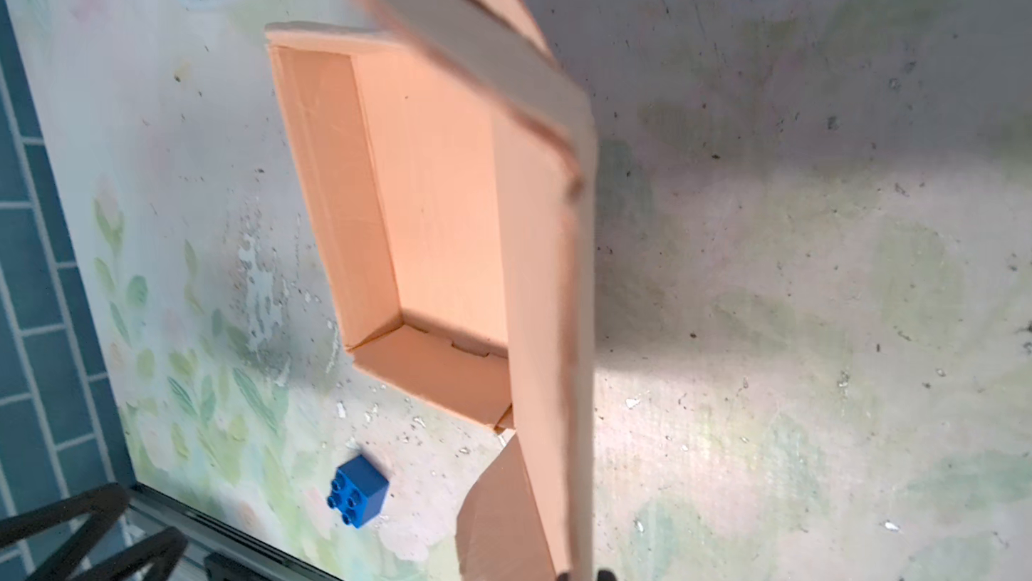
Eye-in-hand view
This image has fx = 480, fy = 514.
If the small blue cube located at <357, 487> were put where the blue brick located at <10, 222> is and the blue brick located at <10, 222> where the small blue cube located at <357, 487> is, would the blue brick located at <10, 222> be moving away from the camera?
Answer: no
A shout from the camera bounces off each object. Which of the small blue cube located at <357, 487> or the blue brick located at <10, 222> sends its echo back slower?
Answer: the blue brick
If a tool sweeps the blue brick located at <10, 222> leftward in the camera image, does the blue brick located at <10, 222> get closer to the small blue cube located at <357, 487>?
Answer: no
If the image is cropped to the columns between its left edge and the blue brick located at <10, 222>'s center, is the small blue cube located at <357, 487>'s center inside the crop?
Answer: no
